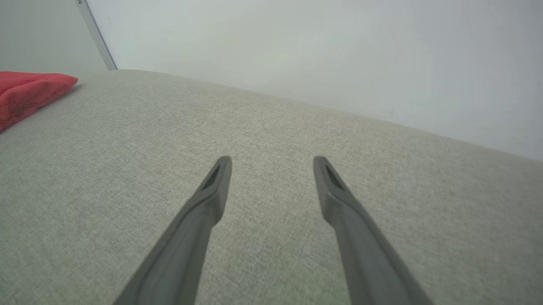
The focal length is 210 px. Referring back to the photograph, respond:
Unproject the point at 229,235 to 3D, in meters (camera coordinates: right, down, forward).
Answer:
(-0.027, 0.056, 0.135)

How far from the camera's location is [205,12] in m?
0.473

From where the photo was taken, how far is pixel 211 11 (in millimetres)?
462

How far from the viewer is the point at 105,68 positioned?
774 mm

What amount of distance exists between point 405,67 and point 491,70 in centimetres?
11.5

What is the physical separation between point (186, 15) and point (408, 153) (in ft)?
1.864

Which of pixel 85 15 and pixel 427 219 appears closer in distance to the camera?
pixel 427 219

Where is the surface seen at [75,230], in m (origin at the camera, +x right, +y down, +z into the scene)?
(-0.138, 0.057, 0.140)

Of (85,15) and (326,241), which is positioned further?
(85,15)

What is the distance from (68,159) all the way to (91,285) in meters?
0.147

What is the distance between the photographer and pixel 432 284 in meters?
0.109

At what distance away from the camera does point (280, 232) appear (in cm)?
13.6

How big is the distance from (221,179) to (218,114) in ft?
0.609

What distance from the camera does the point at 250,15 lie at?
1.389 feet

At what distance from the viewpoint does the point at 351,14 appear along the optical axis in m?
0.338

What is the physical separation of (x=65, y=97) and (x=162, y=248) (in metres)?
0.422

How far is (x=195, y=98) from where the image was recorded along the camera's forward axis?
1.001ft

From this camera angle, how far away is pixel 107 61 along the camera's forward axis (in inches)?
30.80

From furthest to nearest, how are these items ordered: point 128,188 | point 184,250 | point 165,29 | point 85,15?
1. point 85,15
2. point 165,29
3. point 128,188
4. point 184,250

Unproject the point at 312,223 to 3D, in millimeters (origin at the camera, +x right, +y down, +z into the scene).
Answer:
(29, 50, 140)

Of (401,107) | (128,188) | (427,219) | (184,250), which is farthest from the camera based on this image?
(401,107)

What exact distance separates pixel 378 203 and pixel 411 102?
0.990ft

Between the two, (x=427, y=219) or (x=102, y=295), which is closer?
(x=102, y=295)
